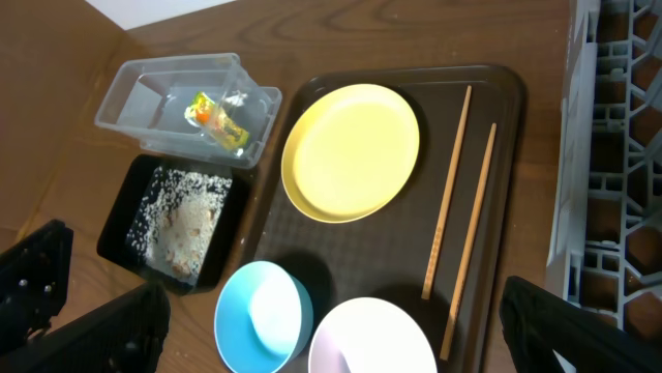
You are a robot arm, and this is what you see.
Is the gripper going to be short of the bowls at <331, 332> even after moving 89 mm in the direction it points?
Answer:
Yes.
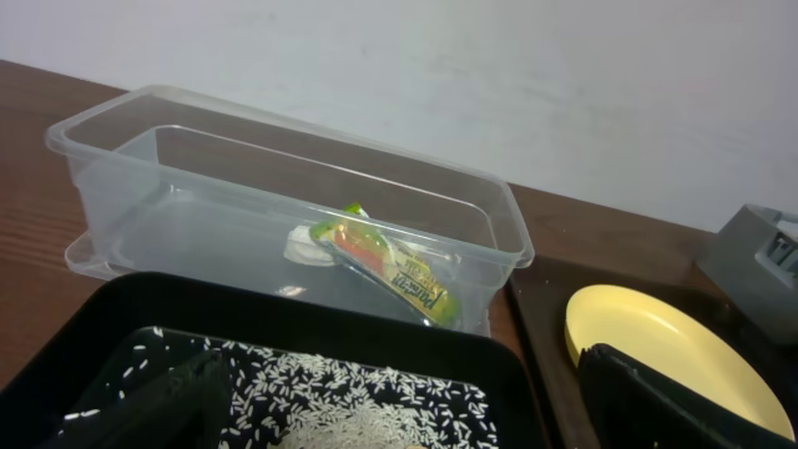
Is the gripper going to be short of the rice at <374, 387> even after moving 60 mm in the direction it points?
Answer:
Yes.
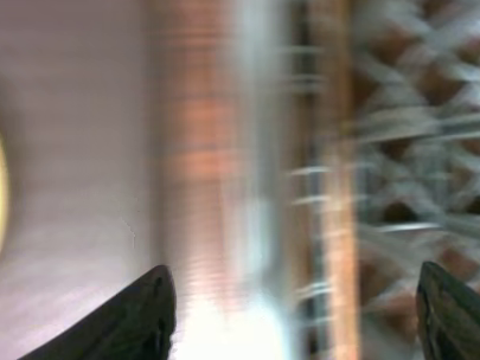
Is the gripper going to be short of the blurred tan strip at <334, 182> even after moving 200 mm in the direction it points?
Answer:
No.
